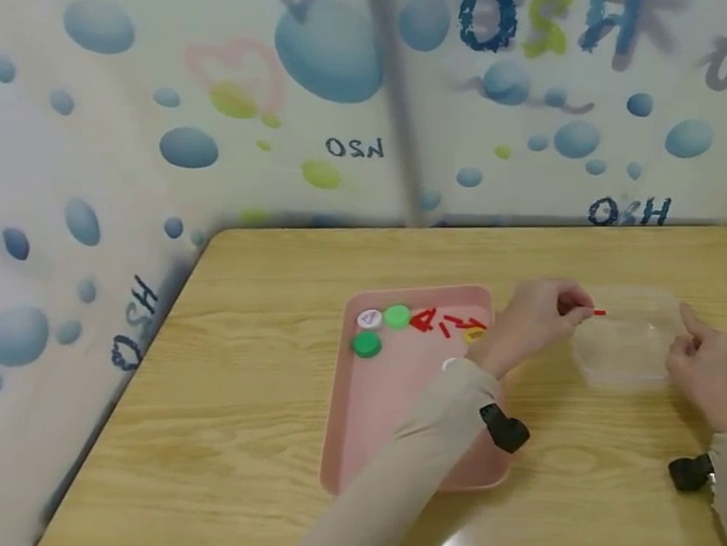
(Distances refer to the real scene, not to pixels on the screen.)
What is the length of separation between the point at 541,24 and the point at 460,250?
1.153 ft

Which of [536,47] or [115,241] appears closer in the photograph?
[536,47]

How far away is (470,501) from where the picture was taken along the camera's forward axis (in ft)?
1.614

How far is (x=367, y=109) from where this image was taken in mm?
634

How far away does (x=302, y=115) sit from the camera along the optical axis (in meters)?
0.670

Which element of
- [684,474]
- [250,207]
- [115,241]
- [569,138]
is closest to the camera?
[684,474]

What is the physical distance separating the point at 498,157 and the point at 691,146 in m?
0.256

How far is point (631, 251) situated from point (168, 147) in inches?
25.52

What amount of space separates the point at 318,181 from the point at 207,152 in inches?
5.70

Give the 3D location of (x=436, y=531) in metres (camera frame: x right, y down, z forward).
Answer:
(0.071, 0.276, 0.491)

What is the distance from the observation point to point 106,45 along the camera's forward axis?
0.624 meters

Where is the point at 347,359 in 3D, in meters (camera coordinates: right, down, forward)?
(-0.016, 0.113, 0.626)

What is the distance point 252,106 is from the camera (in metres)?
0.676

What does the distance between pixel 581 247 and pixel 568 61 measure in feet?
0.948

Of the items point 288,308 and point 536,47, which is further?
point 288,308

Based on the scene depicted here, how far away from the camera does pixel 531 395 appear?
1.807ft

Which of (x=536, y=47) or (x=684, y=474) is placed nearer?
(x=684, y=474)

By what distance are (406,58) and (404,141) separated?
122 mm

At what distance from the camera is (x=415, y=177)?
2.381 ft

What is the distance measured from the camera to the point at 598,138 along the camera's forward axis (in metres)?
0.616

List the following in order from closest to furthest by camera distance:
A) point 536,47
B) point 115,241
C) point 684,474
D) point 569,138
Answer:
point 684,474
point 536,47
point 569,138
point 115,241

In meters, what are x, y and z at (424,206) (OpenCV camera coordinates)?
(0.090, -0.111, 0.757)

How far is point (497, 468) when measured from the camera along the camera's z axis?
1.629 feet
